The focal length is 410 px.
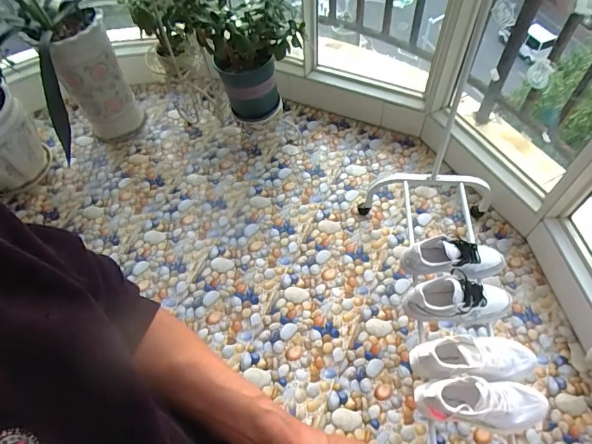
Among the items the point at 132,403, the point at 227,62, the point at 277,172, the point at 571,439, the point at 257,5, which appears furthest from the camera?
the point at 277,172

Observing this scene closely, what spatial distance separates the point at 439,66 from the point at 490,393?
111.3cm

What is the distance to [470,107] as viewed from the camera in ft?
5.093

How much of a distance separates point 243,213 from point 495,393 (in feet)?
3.426

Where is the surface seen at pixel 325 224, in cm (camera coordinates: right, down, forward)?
(11.1, 0.9, 153.9)

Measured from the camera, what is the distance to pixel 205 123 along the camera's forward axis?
6.150ft

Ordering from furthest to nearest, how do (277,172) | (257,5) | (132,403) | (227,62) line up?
(277,172)
(227,62)
(257,5)
(132,403)

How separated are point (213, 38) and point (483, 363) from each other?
1.308 m

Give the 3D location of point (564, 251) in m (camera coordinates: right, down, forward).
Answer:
(0.897, 0.098, 1.337)

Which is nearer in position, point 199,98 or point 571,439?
point 571,439

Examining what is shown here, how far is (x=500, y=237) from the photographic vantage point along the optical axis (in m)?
1.455

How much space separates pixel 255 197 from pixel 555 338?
1152 millimetres

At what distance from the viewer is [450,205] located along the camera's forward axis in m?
1.539

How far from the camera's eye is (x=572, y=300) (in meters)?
1.348

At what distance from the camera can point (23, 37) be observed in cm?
147.0

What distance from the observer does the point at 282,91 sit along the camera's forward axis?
5.971 feet

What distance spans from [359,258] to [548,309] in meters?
0.636

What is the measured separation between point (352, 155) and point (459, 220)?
1.635 feet

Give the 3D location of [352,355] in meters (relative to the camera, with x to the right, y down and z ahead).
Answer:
(0.177, 0.418, 1.281)

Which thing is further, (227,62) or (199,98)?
(199,98)

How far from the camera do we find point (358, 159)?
1.688 metres

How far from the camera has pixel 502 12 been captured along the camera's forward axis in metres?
1.185
